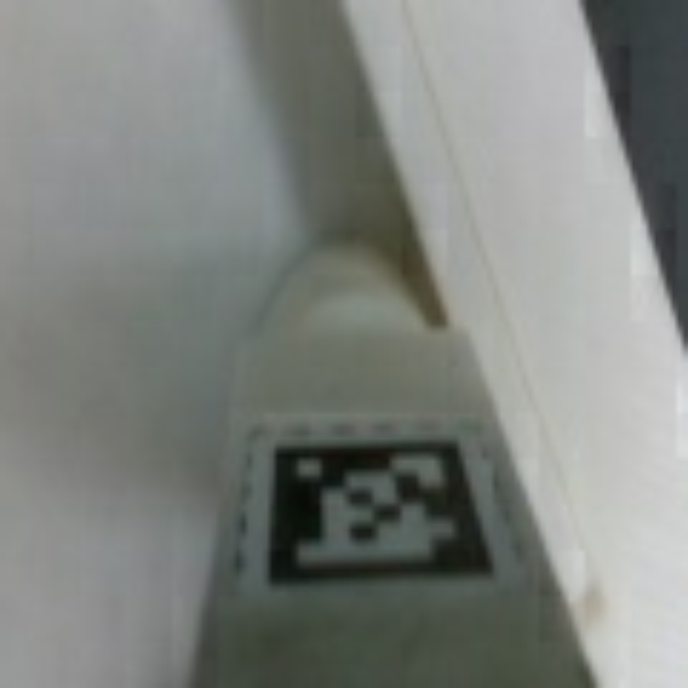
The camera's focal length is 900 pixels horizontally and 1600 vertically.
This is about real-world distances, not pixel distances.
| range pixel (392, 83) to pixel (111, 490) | 2.5 inches |
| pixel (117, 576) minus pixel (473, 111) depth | 1.2 inches |
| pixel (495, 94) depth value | 4.9 inches |
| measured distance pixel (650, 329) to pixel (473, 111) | 1.2 inches |
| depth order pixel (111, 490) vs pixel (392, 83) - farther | pixel (111, 490) |
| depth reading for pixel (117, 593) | 6.1 inches |
